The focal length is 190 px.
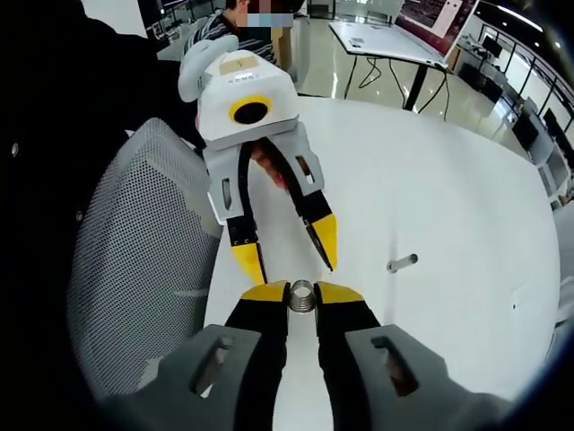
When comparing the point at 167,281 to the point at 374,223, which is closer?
the point at 167,281

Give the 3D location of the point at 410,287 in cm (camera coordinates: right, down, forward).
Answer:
(15.8, 10.9, 20.7)

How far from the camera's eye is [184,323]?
7.83 inches

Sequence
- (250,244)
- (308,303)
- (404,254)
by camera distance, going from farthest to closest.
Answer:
(404,254) → (250,244) → (308,303)

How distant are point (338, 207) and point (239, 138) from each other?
0.184 metres

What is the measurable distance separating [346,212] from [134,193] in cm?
27.9

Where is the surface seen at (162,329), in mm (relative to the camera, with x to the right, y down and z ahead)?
(-173, 161, 167)

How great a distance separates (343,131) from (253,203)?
0.225 m

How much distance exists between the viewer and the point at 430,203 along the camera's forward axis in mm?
266

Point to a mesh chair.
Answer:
(143, 260)

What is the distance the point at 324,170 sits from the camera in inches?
12.03

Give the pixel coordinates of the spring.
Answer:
(302, 294)

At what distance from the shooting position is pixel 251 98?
0.094 metres

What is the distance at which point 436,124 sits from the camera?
35.6 centimetres

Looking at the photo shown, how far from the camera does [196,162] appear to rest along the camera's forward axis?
0.767 ft

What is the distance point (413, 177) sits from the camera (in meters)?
0.292

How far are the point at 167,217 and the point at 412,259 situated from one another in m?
0.286

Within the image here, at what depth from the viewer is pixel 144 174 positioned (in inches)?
6.57

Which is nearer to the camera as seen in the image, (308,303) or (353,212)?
(308,303)
